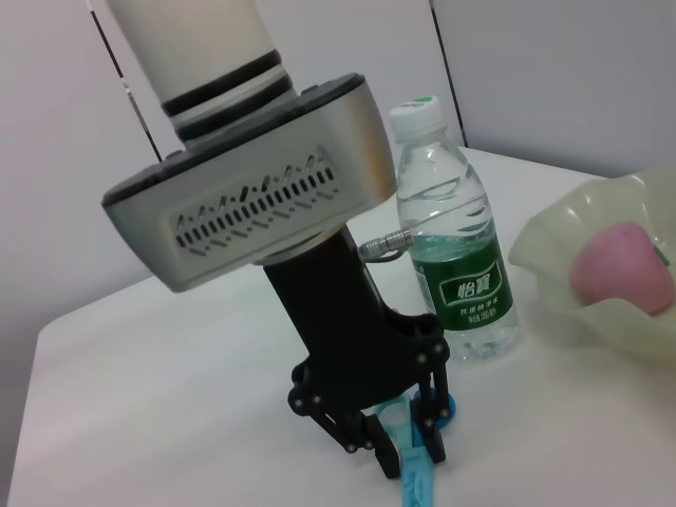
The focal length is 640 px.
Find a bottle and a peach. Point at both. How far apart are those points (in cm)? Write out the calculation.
Bottle: pixel (454, 248), depth ~ 40.4 cm
Peach: pixel (623, 265), depth ~ 41.3 cm
Offset across the image ~ 11.0 cm
Depth offset = 41.3 - 40.4 = 0.9 cm
Distance = sqrt(offset across the image**2 + depth offset**2) = sqrt(11.0**2 + 0.9**2) = 11.0 cm
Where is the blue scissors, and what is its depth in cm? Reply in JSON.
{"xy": [419, 485], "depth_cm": 34.9}
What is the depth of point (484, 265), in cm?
41.1
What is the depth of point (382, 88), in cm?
86.8
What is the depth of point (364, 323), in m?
0.307
